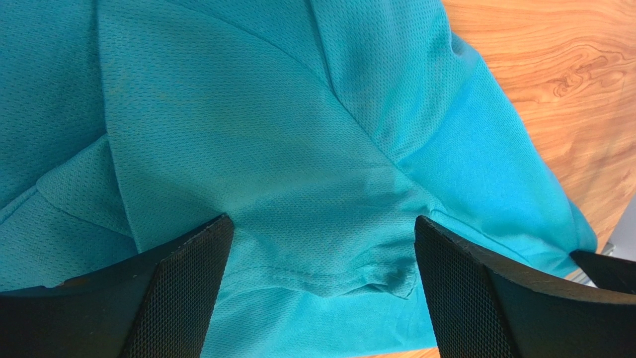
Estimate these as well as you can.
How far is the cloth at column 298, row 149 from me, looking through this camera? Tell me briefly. The camera is 14.5 cm from the cloth at column 298, row 149.
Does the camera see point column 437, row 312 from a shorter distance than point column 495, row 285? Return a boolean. False
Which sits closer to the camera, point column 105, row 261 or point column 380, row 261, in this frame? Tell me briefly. The closer one is point column 105, row 261.
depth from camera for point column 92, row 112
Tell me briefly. Point column 92, row 112 sits about 10.8 cm away.
